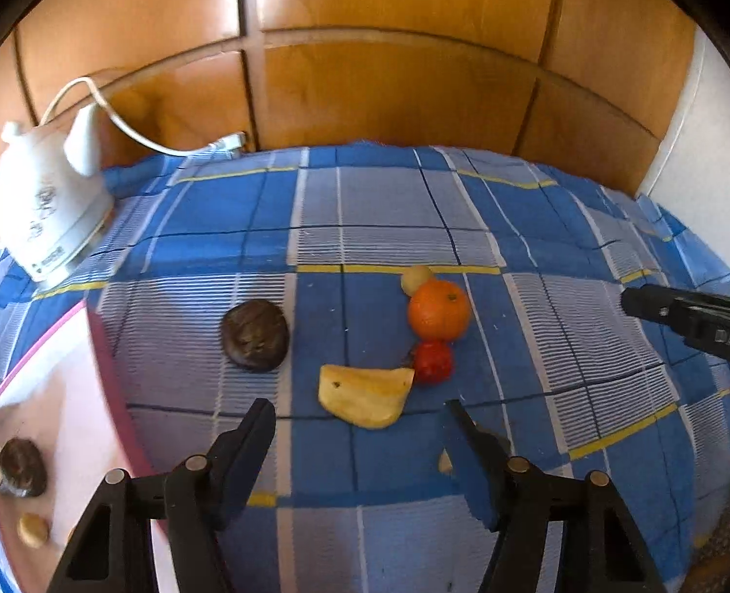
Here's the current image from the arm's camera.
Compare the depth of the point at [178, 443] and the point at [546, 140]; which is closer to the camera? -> Should be the point at [178, 443].
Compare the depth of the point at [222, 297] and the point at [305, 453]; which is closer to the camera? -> Should be the point at [305, 453].
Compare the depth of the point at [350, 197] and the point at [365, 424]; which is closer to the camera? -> Should be the point at [365, 424].
